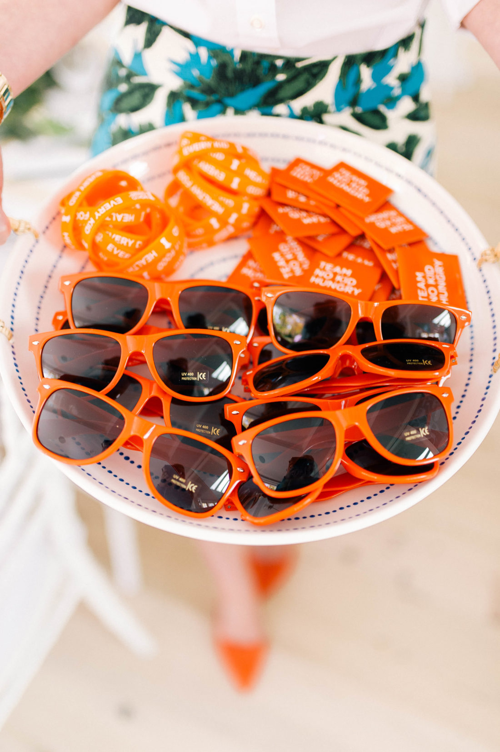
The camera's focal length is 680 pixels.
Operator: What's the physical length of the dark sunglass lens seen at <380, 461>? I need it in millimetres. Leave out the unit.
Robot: 54
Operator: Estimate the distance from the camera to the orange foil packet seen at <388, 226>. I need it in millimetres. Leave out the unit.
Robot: 507
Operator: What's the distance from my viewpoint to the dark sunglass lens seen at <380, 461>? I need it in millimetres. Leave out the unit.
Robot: 428
